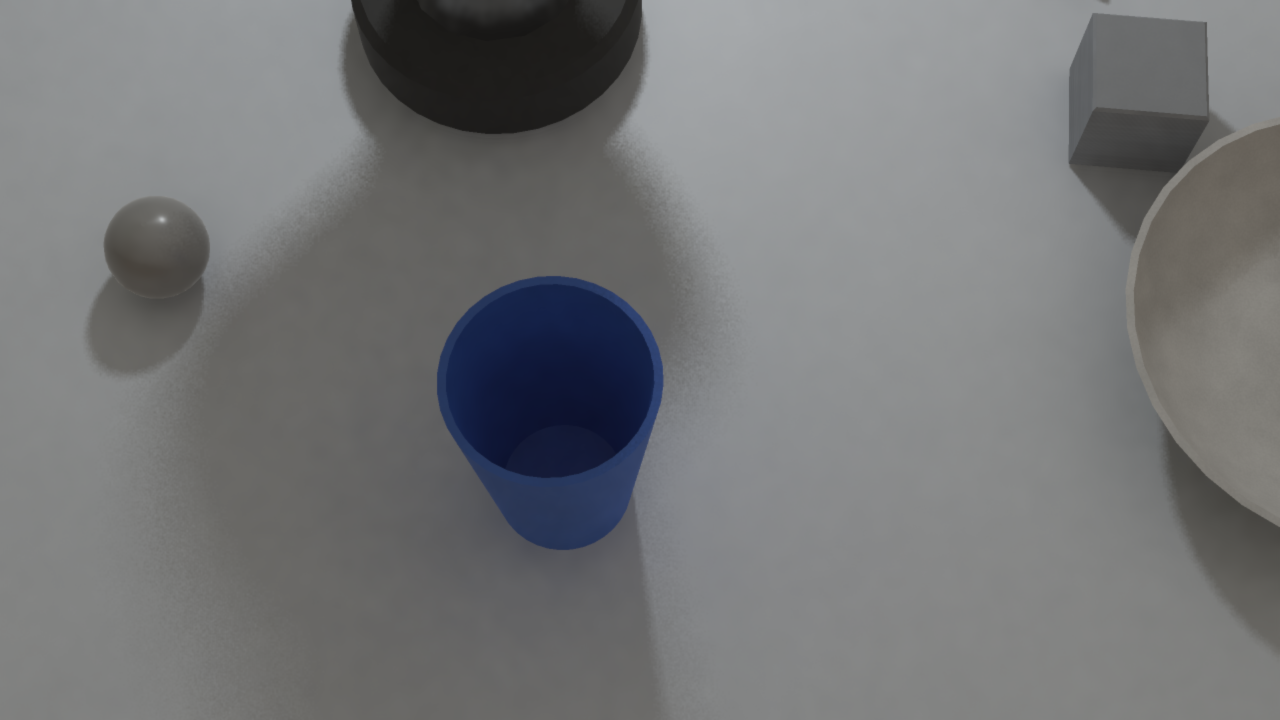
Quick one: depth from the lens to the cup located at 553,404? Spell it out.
Sixty-six centimetres
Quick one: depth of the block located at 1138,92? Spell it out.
Sixty-nine centimetres
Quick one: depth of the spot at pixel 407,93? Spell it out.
Seventy-two centimetres
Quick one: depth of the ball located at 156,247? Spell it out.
Sixty-seven centimetres
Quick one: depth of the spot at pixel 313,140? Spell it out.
Seventy-three centimetres
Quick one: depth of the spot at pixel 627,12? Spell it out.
Seventy-two centimetres
